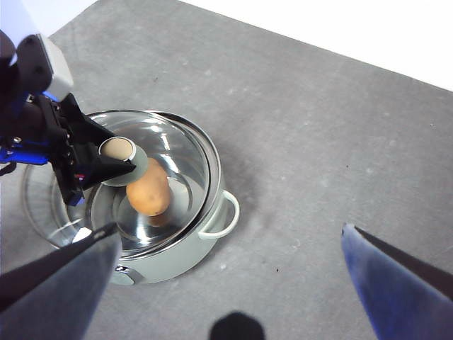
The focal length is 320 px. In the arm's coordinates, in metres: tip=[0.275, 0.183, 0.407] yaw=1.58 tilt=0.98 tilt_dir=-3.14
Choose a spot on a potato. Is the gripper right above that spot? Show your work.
Potato: pixel (148, 188)
Going straight down, the gripper lands: below the picture
Offset right in the picture ≈ -0.117 m
Offset up in the picture ≈ 0.188 m
Picture right, in the arm's axes = (cos(yaw), sin(yaw)) = (cos(1.58), sin(1.58)) = (-0.009, 1.000)
Picture up, in the arm's axes = (-sin(yaw), cos(yaw)) = (-1.000, -0.009)
Move = offset right * picture right + offset up * picture up = -0.117 * (-0.009, 1.000) + 0.188 * (-1.000, -0.009) = (-0.187, -0.119) m
Goal = tip + move = (0.275, 0.183) + (-0.187, -0.119) = (0.088, 0.064) m
Distance to move = sqrt((-0.187)^2 + (-0.119)^2) = 0.222 m
Lined up (within 0.02 m)? 0.222 >= 0.02, so no
